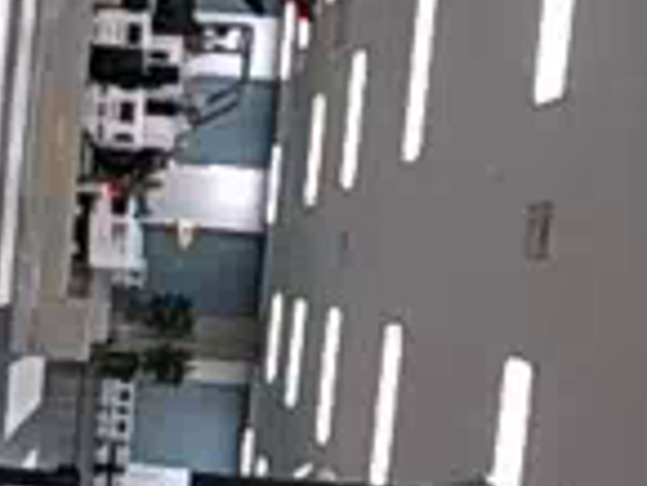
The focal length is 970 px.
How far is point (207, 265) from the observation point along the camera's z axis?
407.83 inches

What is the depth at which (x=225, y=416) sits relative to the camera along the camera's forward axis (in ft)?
33.826

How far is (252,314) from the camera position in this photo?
10.458 meters

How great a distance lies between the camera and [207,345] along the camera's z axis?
1026.2 cm

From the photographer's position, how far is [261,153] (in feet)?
34.386

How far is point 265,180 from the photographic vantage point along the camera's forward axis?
10536 millimetres

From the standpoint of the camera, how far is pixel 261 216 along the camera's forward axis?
34.605 feet

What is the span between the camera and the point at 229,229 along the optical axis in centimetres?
1045.7
